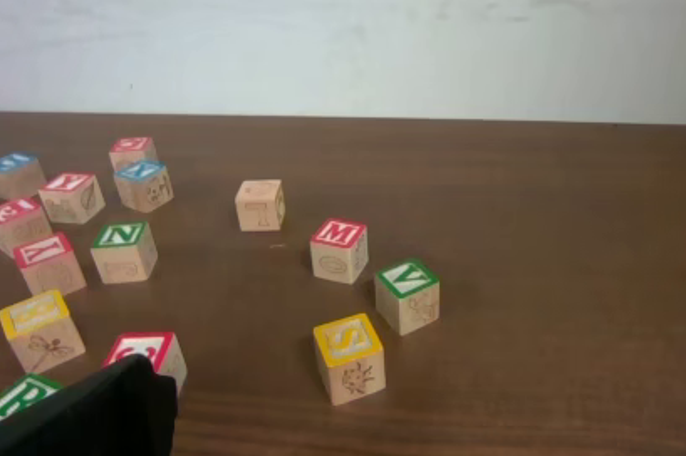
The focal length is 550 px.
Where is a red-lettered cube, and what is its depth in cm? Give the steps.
Location: (72, 200)
Endpoints: (62, 173), (83, 222)
Apparent size = √((83 − 62)² + (222 − 173)²) = 53 px
True size ≈ 4.4 cm
Depth = focal length × true size / apparent size = 550 × 4.4 / 53 = 45.7 cm
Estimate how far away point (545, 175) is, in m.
0.514
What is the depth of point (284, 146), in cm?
56.3
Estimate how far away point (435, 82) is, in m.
0.605
